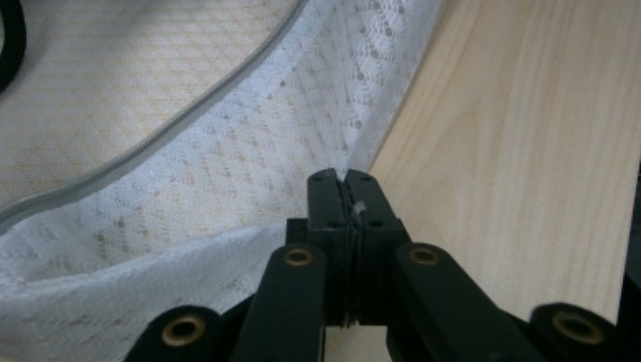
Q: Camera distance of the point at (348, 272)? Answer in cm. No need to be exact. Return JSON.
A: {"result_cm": 8}
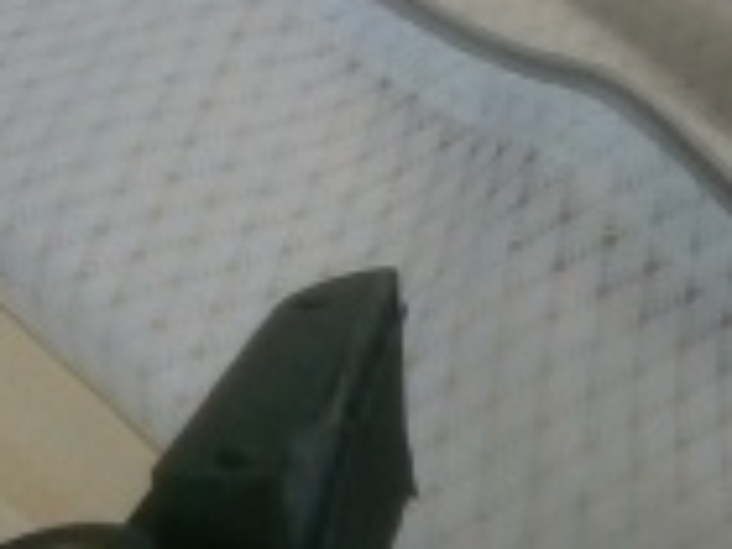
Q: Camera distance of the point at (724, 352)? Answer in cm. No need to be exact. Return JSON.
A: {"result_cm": 16}
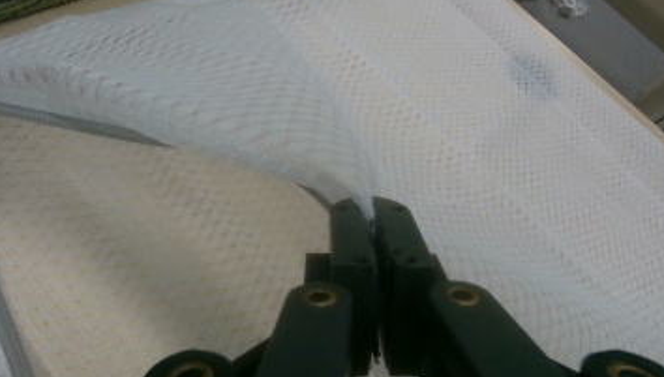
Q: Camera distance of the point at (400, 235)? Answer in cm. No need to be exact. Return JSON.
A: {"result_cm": 9}
